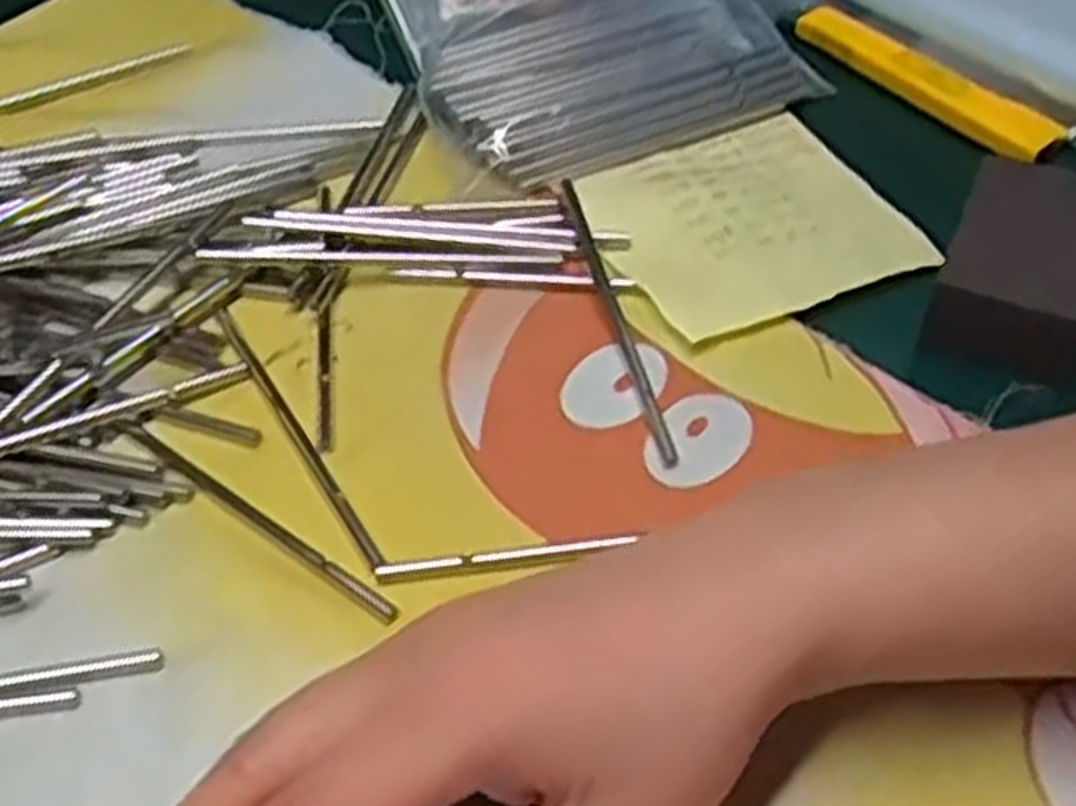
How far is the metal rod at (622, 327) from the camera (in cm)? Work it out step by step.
Edge pixels: (562, 181), (674, 467)
Real size: about 9.9 cm
Size in pixels = sqrt((674 - 562)^2 + (467 - 181)^2) = 307 px
Focal length: about 1220 px
Depth = focal length * real size / size in pixels = 1220 * 9.9 / 307 = 39.3 cm
